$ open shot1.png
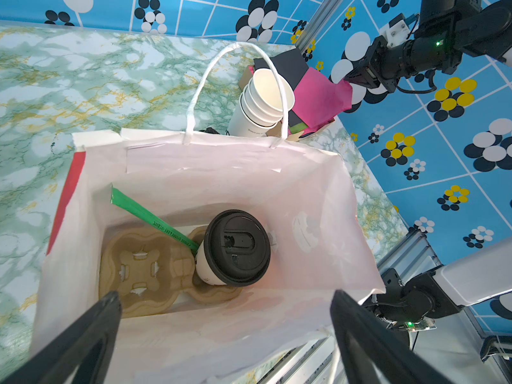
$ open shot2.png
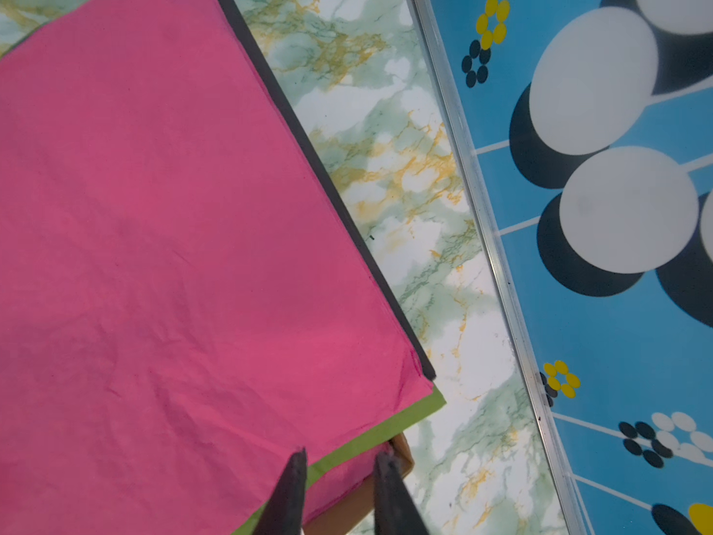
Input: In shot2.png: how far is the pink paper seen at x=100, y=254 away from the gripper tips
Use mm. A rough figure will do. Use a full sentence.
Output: Distance from the claw tips to the pink paper seen at x=100, y=254 is estimated at 125 mm.
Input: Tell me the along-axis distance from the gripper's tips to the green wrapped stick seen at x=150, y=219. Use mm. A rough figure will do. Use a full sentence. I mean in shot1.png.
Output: Counting only the direction the gripper points, the green wrapped stick seen at x=150, y=219 is ahead of the jaw tips by 121 mm.
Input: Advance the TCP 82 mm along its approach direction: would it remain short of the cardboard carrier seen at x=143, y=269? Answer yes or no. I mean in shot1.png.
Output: yes
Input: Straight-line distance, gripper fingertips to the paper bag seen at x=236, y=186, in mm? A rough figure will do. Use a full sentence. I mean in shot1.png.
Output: Measured from the fingertips, the paper bag seen at x=236, y=186 is 163 mm away.
